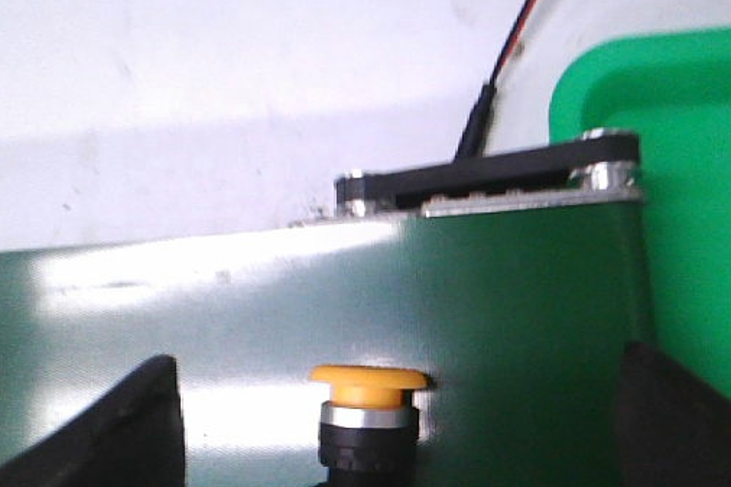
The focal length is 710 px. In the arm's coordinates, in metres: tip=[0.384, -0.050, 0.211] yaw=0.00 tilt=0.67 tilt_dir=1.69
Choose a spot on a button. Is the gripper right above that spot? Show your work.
Button: at (367, 451)
Spot straight below the gripper: (449, 421)
Error right in the image: about -0.025 m
Error up in the image: about -0.009 m
Image right, in the arm's axes = (cos(yaw), sin(yaw)) = (cos(0.00), sin(0.00)) = (1.000, 0.000)
Image up, in the arm's axes = (-sin(yaw), cos(yaw)) = (0.000, 1.000)
Move = error right * image right + error up * image up = -0.025 * (1.000, 0.000) + (-0.009) * (0.000, 1.000) = (-0.025, -0.009) m
Target = tip + move = (0.384, -0.050) + (-0.025, -0.009) = (0.359, -0.059) m
Distance to move = sqrt((-0.025)^2 + (-0.009)^2) = 0.027 m
Lined up (within 0.02 m)? 0.027 >= 0.02, so no
